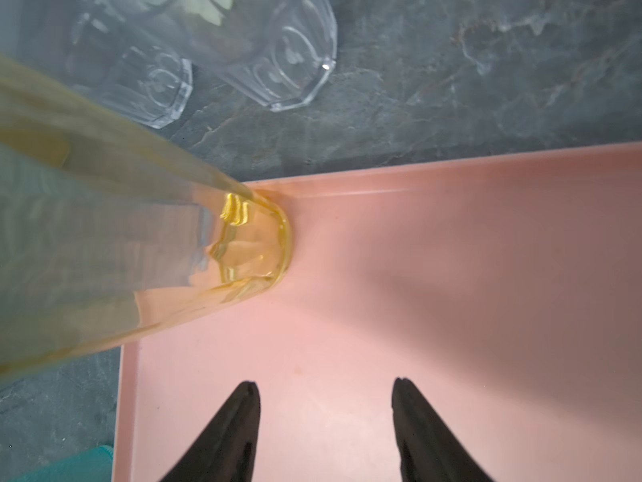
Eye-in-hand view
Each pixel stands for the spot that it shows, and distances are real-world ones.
[request] how far away is the spot at (278,396) from the spot at (266,400)
[reply] 10 millimetres
[request] how far away is the spot at (354,436) from the spot at (354,123)
[reply] 162 millimetres
[request] how far away is the spot at (412,356) from the spot at (570,217)
[reply] 88 millimetres
